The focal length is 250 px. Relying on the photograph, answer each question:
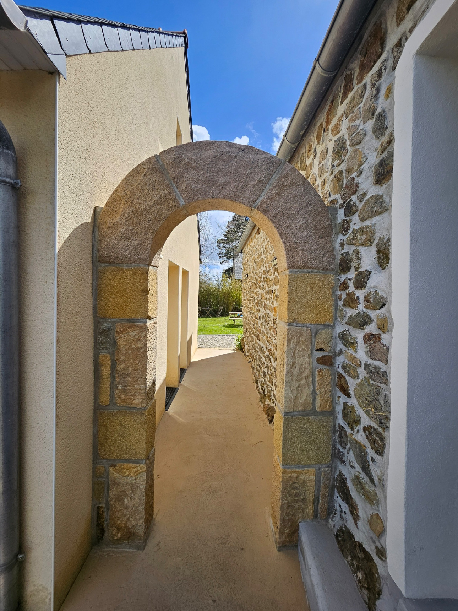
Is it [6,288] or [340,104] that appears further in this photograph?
[340,104]

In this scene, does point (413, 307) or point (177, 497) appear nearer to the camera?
point (413, 307)

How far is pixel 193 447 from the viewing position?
2848 millimetres

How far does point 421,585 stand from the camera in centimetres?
107

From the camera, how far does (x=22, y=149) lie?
126 centimetres

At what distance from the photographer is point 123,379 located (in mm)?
1654

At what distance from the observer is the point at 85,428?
5.15 feet

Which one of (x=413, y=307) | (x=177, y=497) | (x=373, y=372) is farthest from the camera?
(x=177, y=497)

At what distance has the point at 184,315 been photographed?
6156 millimetres

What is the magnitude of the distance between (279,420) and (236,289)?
1593 centimetres

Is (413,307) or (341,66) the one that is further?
(341,66)

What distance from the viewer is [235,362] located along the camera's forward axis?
21.3 feet

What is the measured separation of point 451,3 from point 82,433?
258 cm

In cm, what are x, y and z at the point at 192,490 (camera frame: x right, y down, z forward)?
(-32, 163, 221)

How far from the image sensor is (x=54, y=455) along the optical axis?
4.31ft

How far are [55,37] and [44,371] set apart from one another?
5.38 feet

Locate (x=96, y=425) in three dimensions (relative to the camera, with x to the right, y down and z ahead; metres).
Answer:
(-0.88, 0.80, 1.67)

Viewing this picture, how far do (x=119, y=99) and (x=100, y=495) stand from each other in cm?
296

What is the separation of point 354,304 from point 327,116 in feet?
5.04

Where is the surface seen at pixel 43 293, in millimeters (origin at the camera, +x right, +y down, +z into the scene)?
(-953, -61, 1289)

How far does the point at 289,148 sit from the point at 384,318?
7.00ft

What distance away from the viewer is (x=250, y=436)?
308 centimetres

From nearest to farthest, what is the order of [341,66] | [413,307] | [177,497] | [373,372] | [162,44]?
[413,307] → [373,372] → [341,66] → [177,497] → [162,44]
